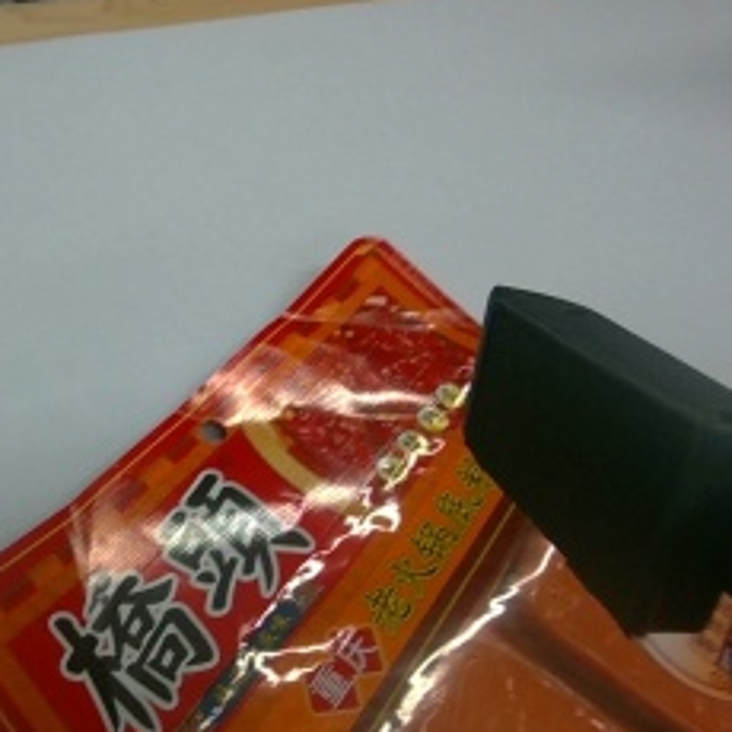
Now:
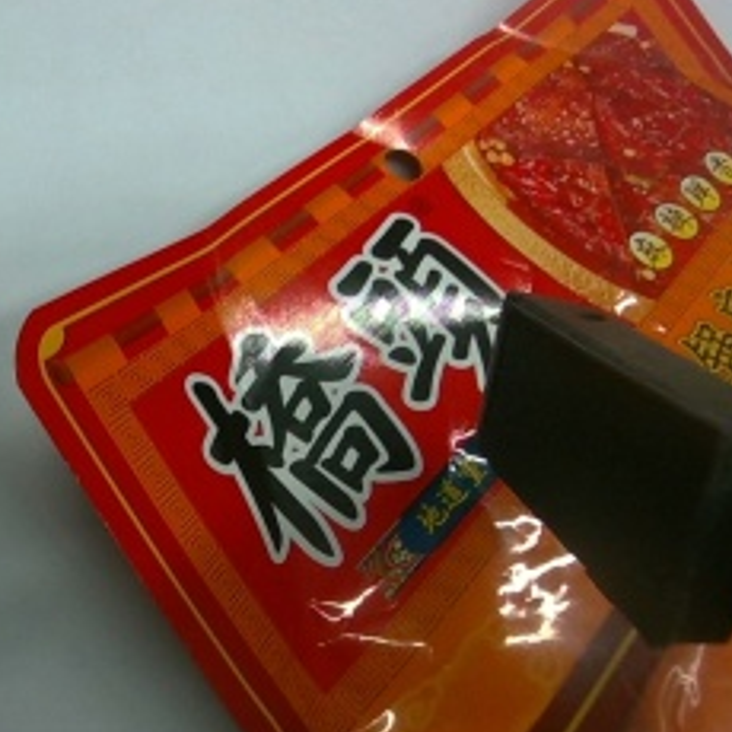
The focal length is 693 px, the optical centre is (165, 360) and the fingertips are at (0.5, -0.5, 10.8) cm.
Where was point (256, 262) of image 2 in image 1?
[104, 524]
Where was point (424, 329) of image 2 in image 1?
[222, 555]
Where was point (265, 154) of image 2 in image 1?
[114, 438]
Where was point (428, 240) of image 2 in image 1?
[228, 487]
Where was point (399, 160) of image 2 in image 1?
[210, 428]
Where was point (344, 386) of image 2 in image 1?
[164, 605]
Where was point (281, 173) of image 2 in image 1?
[124, 453]
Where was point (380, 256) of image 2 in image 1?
[192, 505]
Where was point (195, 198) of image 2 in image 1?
[60, 483]
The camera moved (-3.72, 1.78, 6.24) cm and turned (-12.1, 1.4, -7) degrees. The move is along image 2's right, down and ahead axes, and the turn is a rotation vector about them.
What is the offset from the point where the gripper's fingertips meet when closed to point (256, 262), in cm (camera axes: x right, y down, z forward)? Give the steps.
In image 1: (104, 524)
Lens distortion: small
Corrected for the turn = (104, 524) rotated by (12.1, -1.4, 7) degrees = (78, 366)
Shift in x = 78 − 256 = -178 px
Pixels from centre = 78 − 165 = -87 px
Depth = (focal length × move right − pixels from centre × move ahead) ÷ shift = (693 × (-3.72) − (-87) × 6.24) ÷ (-178) = (-2577.96 − (-542.88)) ÷ (-178) = -2035.08 ÷ (-178) = 11.4 cm
Right of the camera = (x − centre x) × depth ÷ focal length = (256 − 165) × 11.4 ÷ 693 = 1.5 cm
Down from the camera = (y − centre y) × depth ÷ focal length = (262 − 360) × 11.4 ÷ 693 = -1.6 cm
From the fingertips = (right, down, depth) − fingertips = (1.5, -1.6, 11.4) − (0.5, -0.5, 10.8) = (1.0, -1.1, 0.6) cm
Would closing now pinch that exact spot? maybe
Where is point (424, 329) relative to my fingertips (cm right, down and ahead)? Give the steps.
In image 1: (222, 555)
Lens distortion: small
Corrected for the turn = (222, 555) rotated by (12.1, -1.4, 7) degrees = (189, 408)
Shift in x = 189 − 424 = -235 px
Pixels from centre = 189 − 165 = 24 px
Depth = (focal length × move right − pixels from centre × move ahead) ÷ shift = (693 × (-3.72) − 24 × 6.24) ÷ (-235) = (-2577.96 − 149.76) ÷ (-235) = -2727.72 ÷ (-235) = 11.6 cm
Right of the camera = (x − centre x) × depth ÷ focal length = (424 − 165) × 11.6 ÷ 693 = 4.3 cm
Down from the camera = (y − centre y) × depth ÷ focal length = (329 − 360) × 11.6 ÷ 693 = -0.5 cm
From the fingertips = (right, down, depth) − fingertips = (4.3, -0.5, 11.6) − (0.5, -0.5, 10.8) = (3.8, 0.0, 0.8) cm
Would closing now pinch that exact spot? maybe
